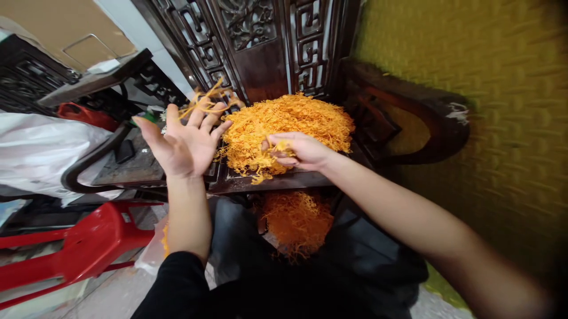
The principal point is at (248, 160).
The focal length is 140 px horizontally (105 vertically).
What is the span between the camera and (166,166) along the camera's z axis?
0.190 m

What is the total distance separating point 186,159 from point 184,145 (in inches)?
1.11

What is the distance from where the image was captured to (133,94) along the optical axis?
0.652 m

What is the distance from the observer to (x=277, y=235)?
0.570 meters

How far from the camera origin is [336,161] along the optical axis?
22.2 cm

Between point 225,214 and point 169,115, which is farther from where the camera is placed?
point 225,214

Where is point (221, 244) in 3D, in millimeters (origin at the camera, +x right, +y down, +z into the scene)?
(-63, 258, 321)

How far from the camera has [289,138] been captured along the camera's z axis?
24.3 cm

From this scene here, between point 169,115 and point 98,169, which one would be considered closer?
point 169,115

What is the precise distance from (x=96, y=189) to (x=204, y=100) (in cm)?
80.7

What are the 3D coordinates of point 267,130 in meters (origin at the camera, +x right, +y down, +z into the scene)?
(0.065, -0.133, 0.474)

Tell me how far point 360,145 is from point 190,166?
55.8 cm

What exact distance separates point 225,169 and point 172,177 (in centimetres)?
39.1

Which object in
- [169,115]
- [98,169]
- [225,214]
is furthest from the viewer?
[98,169]

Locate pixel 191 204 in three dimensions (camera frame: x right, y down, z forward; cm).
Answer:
(-10.2, 10.8, 25.1)

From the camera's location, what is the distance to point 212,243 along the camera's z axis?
1.046ft

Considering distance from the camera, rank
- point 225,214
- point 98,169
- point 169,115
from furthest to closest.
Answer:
point 98,169 → point 225,214 → point 169,115

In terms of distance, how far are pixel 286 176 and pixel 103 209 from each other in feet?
3.148

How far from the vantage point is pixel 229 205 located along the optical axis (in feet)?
1.186

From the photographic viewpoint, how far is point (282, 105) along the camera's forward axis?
490 millimetres

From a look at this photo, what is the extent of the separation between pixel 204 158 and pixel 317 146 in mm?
184

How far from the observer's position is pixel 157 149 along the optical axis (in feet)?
0.559
